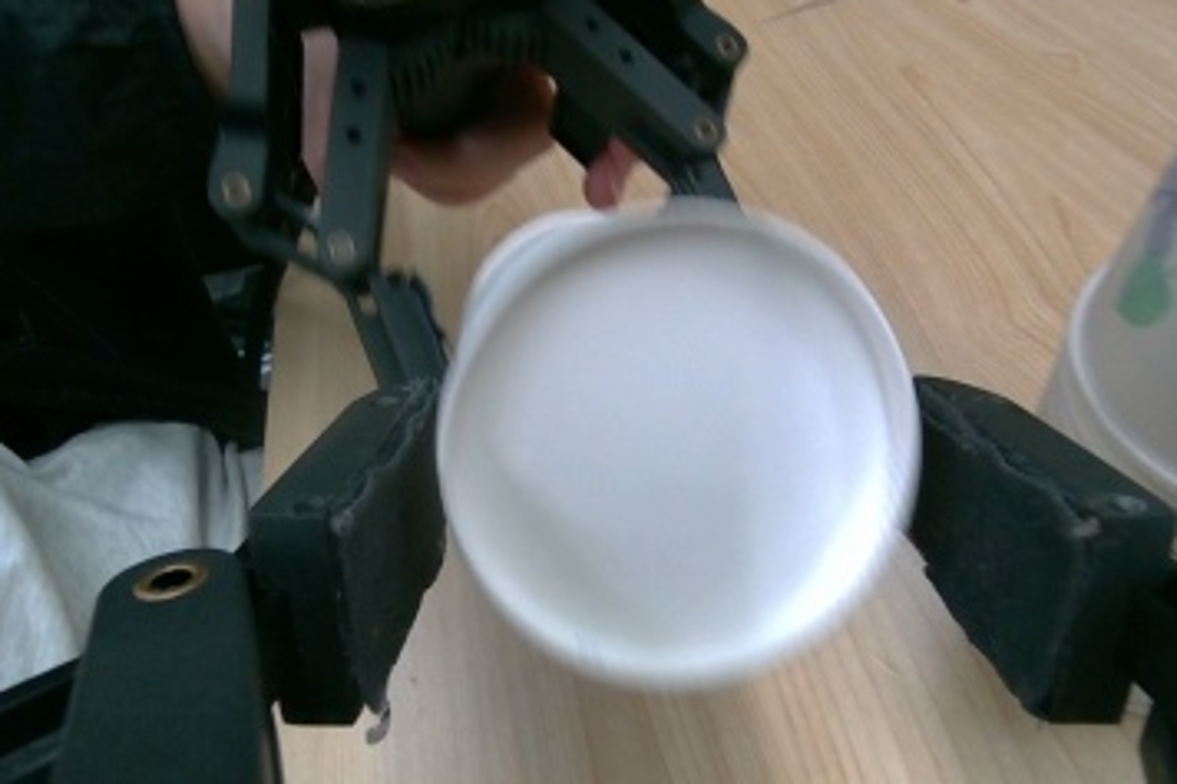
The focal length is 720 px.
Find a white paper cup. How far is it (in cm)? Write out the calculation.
Position in the image: (679, 444)
Opposite edges: (438, 444), (917, 444)
Size in pixels = 917 - 438 = 479 px
Actual size ≈ 5.7 cm
Depth = focal length * actual size / size in pixels = 720 * 5.7 / 479 = 8.6 cm
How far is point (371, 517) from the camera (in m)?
0.072
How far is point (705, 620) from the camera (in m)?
0.085
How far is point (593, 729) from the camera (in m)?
0.215
